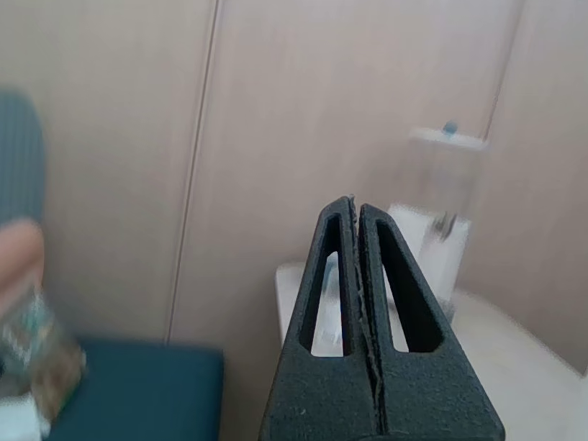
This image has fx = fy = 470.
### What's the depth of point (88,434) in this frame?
Roughly 0.97 metres.

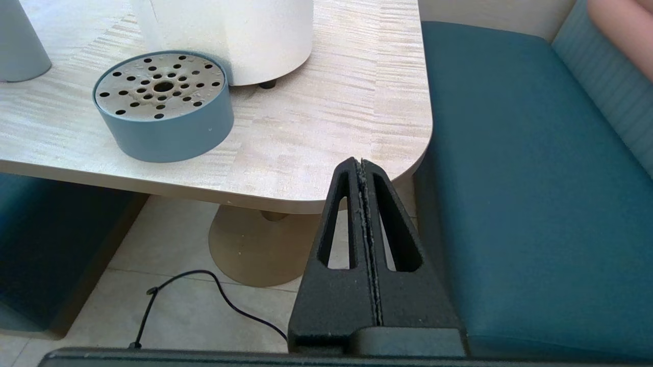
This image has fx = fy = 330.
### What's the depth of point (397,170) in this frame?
Roughly 0.32 metres.

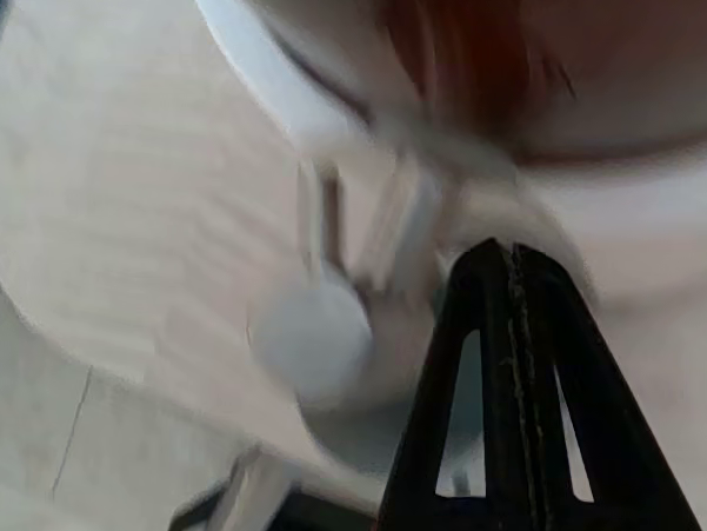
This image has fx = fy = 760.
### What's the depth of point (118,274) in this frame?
Roughly 0.48 metres.

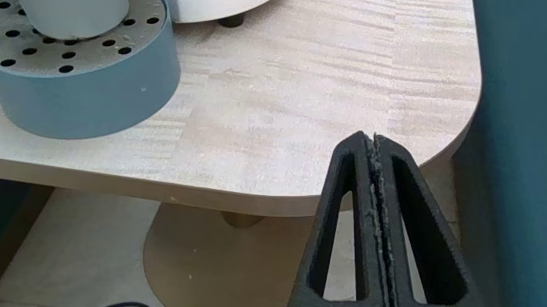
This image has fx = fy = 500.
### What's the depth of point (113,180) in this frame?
Roughly 0.31 metres.

